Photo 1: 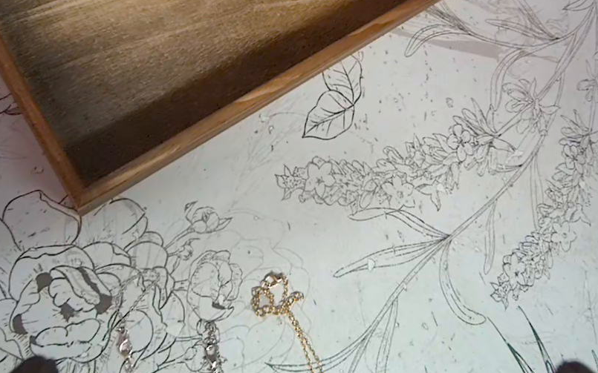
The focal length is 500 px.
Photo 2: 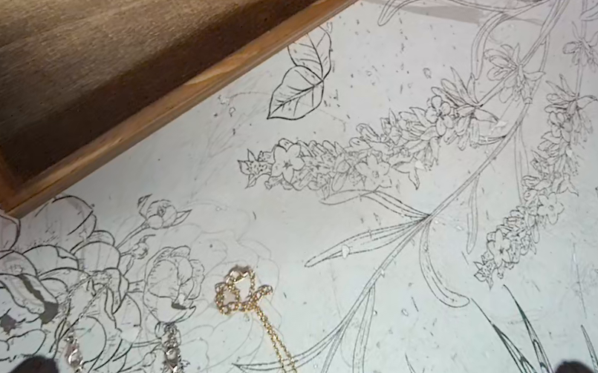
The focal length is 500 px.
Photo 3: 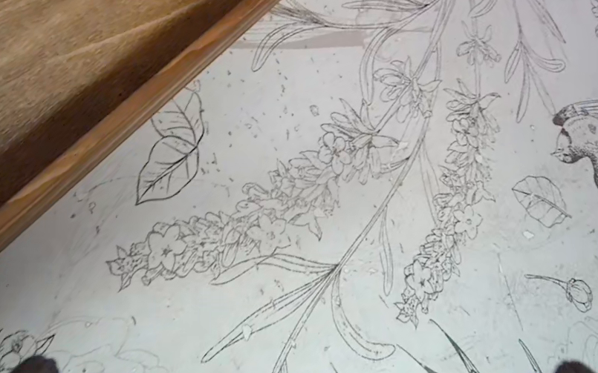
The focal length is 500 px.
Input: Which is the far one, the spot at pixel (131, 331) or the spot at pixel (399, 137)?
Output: the spot at pixel (399, 137)
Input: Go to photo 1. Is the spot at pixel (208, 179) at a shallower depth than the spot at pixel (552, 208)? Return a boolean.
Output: true
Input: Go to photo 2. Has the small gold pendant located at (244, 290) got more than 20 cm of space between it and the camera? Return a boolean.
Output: true
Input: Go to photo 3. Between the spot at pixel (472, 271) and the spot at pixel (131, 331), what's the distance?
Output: 19.6 cm
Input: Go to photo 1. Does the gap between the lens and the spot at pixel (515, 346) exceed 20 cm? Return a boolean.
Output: true
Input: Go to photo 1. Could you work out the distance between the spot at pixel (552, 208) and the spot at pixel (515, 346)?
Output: 9.4 cm
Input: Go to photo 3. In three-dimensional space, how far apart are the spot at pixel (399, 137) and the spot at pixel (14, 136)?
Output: 21.3 cm
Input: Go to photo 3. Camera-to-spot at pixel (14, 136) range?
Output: 23.6 cm
